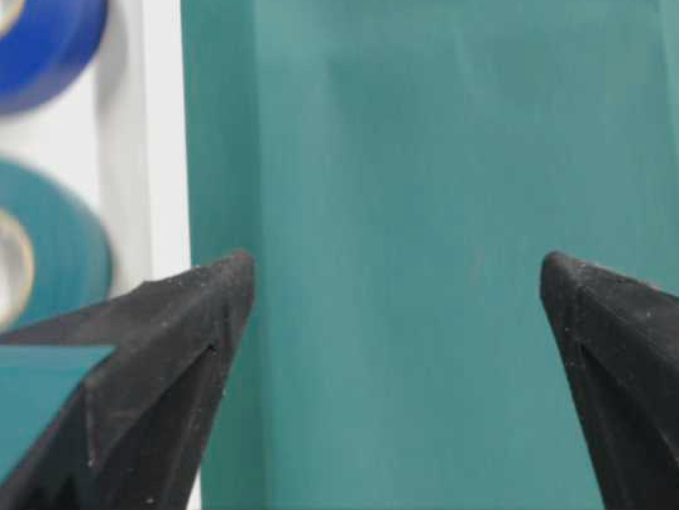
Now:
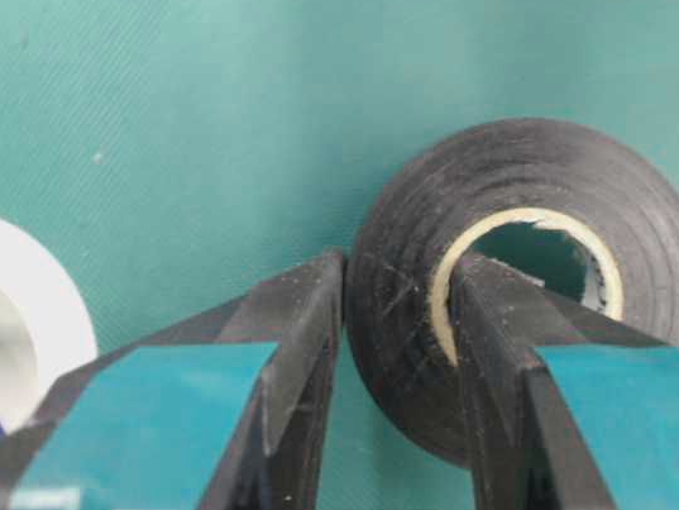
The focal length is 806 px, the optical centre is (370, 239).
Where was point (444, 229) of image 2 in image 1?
out of view
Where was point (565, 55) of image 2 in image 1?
out of view
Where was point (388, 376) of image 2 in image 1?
out of view
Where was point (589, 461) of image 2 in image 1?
on the gripper
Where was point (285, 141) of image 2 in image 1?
out of view
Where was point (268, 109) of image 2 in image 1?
out of view
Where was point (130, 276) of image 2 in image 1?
out of view
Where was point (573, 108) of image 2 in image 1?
out of view
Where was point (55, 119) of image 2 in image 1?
out of view
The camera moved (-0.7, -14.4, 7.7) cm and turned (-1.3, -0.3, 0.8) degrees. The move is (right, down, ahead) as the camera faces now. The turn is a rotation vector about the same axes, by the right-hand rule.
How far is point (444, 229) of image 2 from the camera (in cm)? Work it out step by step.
Same point in image 1: out of view, so can't triangulate
Depth: about 14.2 cm
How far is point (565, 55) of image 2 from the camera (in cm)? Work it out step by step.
Same point in image 1: out of view, so can't triangulate
Depth: about 18.9 cm
